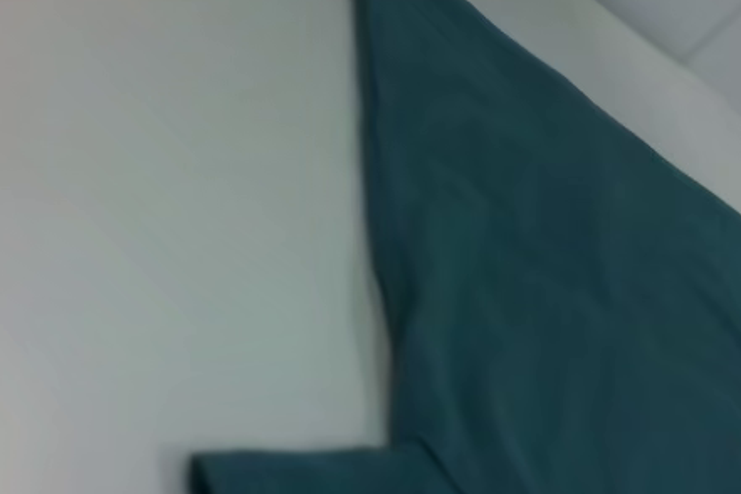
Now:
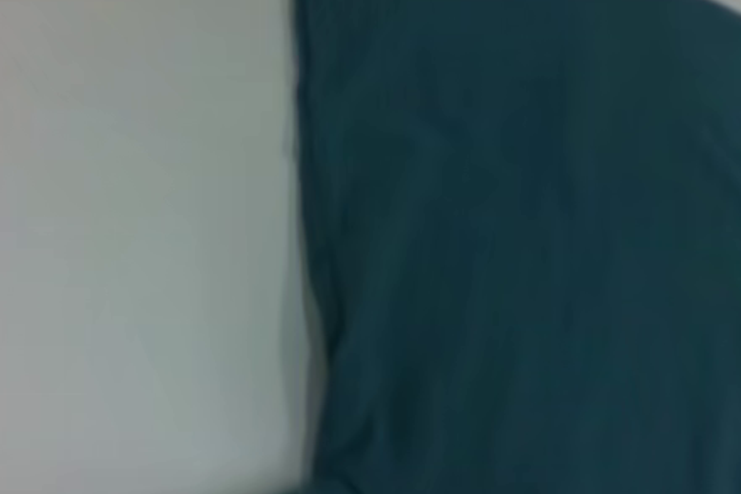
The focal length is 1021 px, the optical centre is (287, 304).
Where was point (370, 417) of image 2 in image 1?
[438, 404]
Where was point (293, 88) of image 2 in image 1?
[358, 120]
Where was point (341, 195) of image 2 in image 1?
[404, 213]
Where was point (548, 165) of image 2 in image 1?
[583, 258]
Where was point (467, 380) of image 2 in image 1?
[527, 404]
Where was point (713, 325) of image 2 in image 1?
[740, 437]
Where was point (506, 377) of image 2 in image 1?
[561, 415]
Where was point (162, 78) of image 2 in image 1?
[242, 68]
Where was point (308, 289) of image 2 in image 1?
[374, 279]
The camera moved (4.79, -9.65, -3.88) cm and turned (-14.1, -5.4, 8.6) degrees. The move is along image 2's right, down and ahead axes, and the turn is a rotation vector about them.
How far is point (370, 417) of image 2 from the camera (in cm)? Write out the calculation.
Same point in image 1: (438, 404)
Lens distortion: small
Corrected for the turn = (438, 404) rotated by (14.1, 5.4, -8.6) degrees = (535, 120)
Disparity in y = 120 - 417 = -297 px
Pixels from centre = 120 - 304 = -184 px
Depth = (focal length * move down - pixels from centre * move ahead) / disparity = (1021 * (-9.65) - (-184) * (-3.88)) / (-297) = (-9852.65 - 713.92) / (-297) = -10566.57 / (-297) = 35.6 cm
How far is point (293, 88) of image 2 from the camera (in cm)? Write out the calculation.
Same point in image 1: (358, 120)
Lens distortion: small
Corrected for the turn = (358, 120) rotated by (14.1, 5.4, -8.6) degrees = (414, -177)
Disparity in y = -177 - 88 = -265 px
Pixels from centre = -177 - 304 = -481 px
Depth = (focal length * move down - pixels from centre * move ahead) / disparity = (1021 * (-9.65) - (-481) * (-3.88)) / (-265) = (-9852.65 - 1866.28) / (-265) = -11718.93 / (-265) = 44.2 cm
